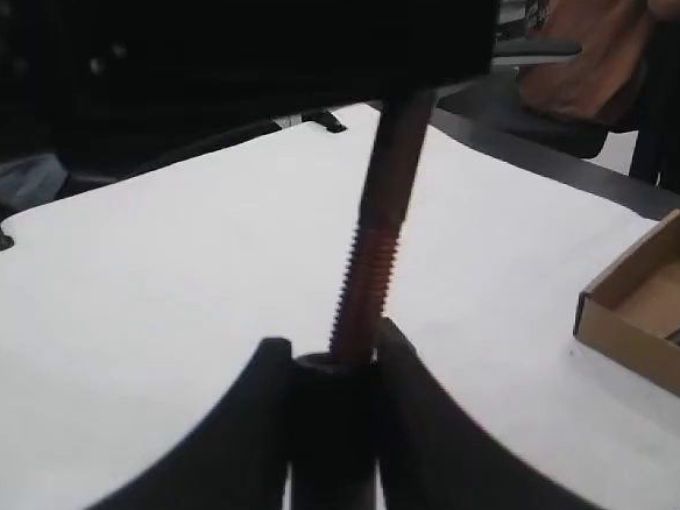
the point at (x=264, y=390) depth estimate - 9 cm
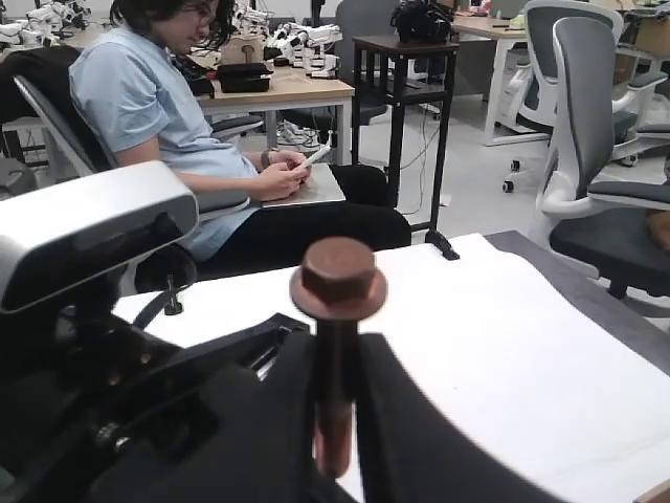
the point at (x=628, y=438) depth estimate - 48 cm
